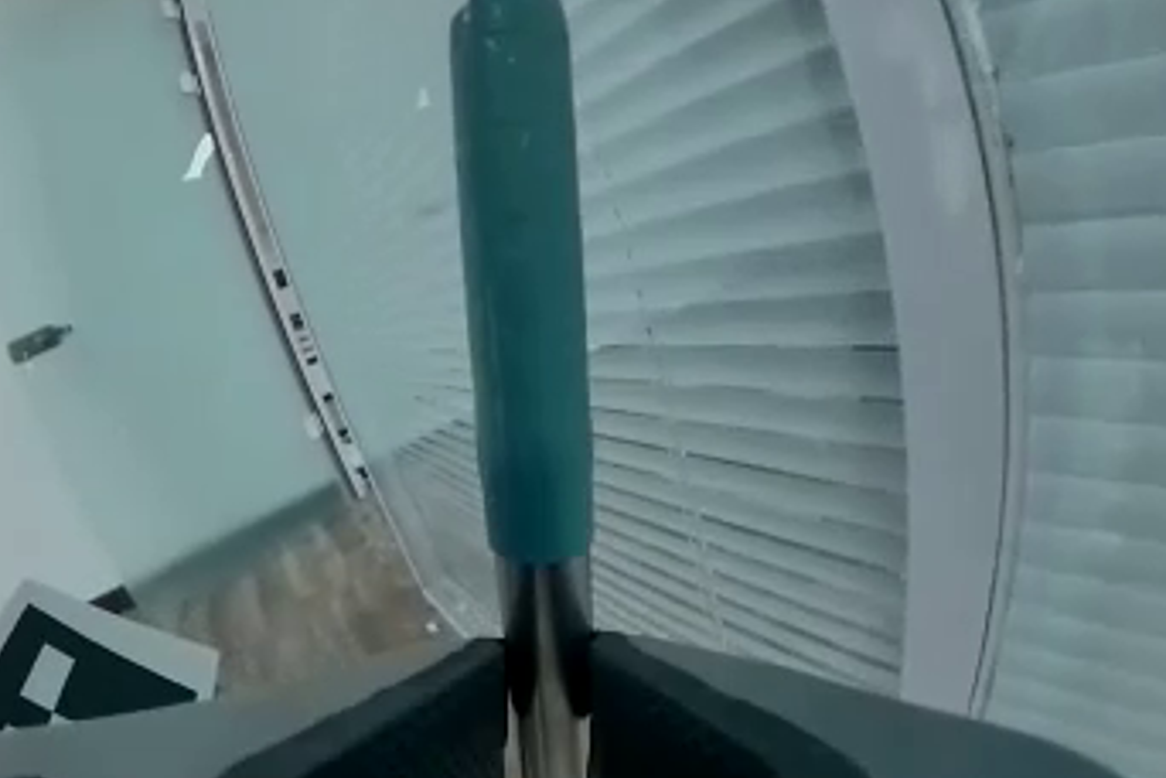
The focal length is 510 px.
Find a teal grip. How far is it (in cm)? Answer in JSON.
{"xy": [509, 56], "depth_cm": 7.6}
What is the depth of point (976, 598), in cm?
16.5
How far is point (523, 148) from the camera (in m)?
0.080
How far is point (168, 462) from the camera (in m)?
1.656
